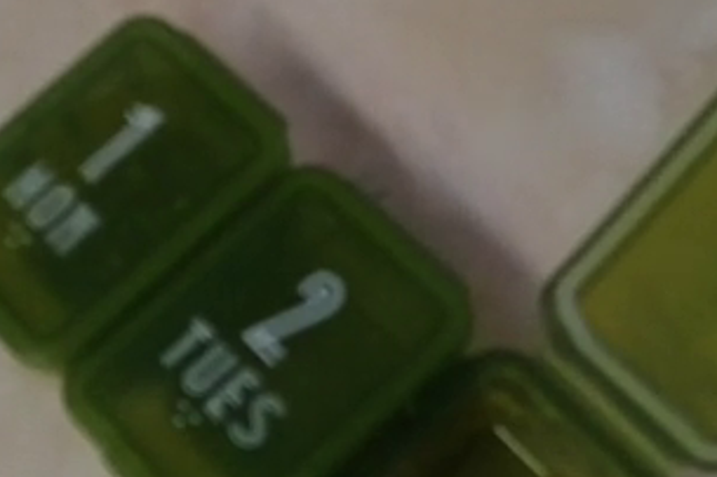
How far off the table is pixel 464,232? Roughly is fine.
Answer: 0 centimetres.
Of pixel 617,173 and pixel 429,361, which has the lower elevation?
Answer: Pixel 617,173.
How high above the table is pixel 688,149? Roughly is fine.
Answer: 3 centimetres.
